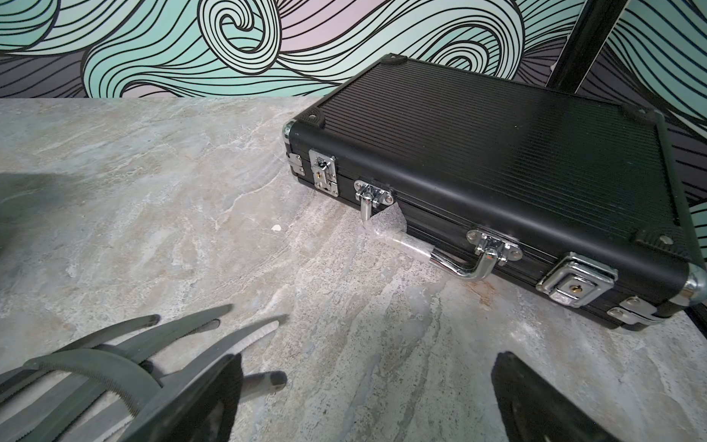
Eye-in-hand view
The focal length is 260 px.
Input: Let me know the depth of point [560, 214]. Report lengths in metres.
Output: 0.152 m.
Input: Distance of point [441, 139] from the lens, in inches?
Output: 8.0 in.
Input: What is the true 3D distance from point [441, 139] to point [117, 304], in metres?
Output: 0.264 m.
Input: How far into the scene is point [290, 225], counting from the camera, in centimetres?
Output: 22.7 cm.
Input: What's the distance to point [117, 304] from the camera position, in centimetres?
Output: 18.5 cm.
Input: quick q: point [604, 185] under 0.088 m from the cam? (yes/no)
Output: No.
